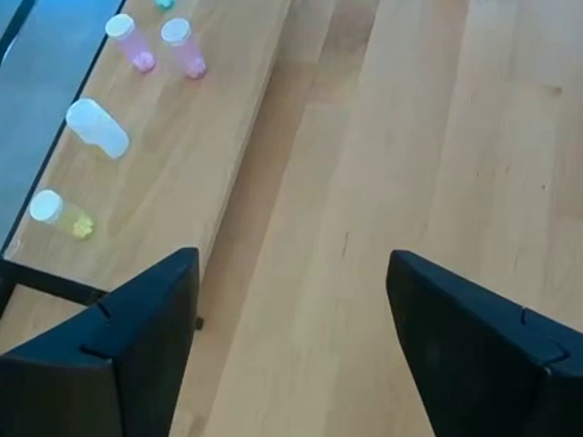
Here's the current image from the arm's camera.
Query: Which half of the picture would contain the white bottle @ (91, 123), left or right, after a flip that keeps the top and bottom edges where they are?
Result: right
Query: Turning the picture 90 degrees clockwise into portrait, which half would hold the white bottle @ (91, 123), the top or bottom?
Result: top
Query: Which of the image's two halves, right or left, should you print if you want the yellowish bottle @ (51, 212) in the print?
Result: left
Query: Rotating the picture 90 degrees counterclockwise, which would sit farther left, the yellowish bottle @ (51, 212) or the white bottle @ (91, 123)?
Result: the white bottle
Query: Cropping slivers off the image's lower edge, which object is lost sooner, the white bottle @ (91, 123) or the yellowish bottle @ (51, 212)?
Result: the yellowish bottle
